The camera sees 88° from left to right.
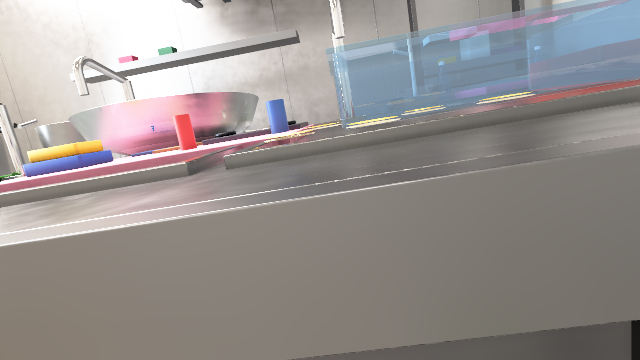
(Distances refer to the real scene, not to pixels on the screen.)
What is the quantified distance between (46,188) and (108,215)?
228 millimetres

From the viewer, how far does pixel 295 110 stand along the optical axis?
284.3cm

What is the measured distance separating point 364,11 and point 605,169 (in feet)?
9.359

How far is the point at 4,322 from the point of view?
18.8 centimetres

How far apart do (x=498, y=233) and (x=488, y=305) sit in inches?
1.53

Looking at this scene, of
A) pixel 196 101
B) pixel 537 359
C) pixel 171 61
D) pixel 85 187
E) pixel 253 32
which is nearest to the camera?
pixel 537 359

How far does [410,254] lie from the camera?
0.549ft

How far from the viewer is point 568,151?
163 mm

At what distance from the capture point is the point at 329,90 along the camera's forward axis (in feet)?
9.175

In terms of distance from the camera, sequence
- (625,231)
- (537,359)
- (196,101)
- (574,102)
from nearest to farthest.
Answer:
(625,231)
(537,359)
(574,102)
(196,101)

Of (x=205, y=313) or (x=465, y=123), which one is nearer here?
(x=205, y=313)

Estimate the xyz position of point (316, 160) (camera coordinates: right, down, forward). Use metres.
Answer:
(-0.003, -0.017, 0.298)

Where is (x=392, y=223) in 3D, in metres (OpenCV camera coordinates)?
(0.036, 0.021, 0.165)

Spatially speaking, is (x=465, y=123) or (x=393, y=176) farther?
(x=465, y=123)

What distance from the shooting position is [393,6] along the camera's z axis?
2.645 m

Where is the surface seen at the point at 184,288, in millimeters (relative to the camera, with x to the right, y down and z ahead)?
(-72, 58, 178)

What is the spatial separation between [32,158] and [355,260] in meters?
0.844

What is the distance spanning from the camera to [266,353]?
0.183 metres

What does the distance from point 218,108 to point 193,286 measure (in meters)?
0.918

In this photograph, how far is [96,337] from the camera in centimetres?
18.7

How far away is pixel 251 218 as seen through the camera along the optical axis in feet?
0.552

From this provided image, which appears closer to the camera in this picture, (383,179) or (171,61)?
(383,179)

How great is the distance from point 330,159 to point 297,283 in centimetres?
13.6
